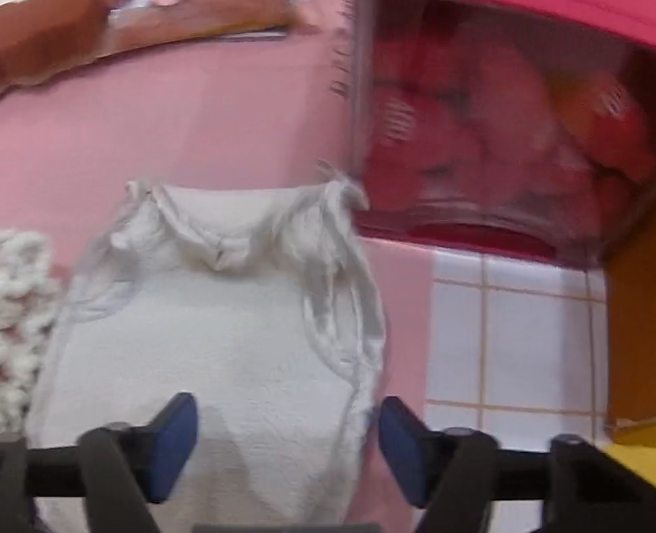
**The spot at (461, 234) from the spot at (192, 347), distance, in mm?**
about 113 mm

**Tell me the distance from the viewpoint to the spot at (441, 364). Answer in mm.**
about 183 mm

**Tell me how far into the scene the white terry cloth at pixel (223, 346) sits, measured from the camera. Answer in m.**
about 0.176 m

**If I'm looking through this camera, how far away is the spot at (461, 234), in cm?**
about 19.9 cm

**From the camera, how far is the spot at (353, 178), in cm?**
about 18.4 cm

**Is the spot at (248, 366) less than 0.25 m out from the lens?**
yes

